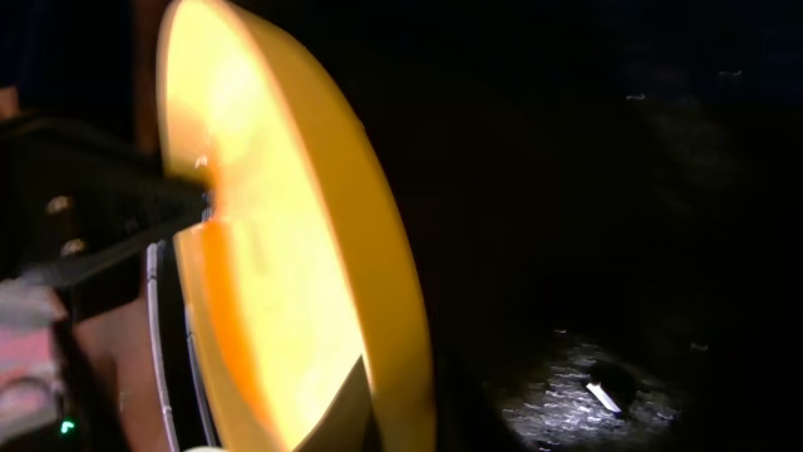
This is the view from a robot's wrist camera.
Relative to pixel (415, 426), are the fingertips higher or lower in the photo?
Higher.
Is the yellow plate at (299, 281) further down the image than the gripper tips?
No.
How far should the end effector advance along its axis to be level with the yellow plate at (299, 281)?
5.6cm.
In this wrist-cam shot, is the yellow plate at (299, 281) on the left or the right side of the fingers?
Left.
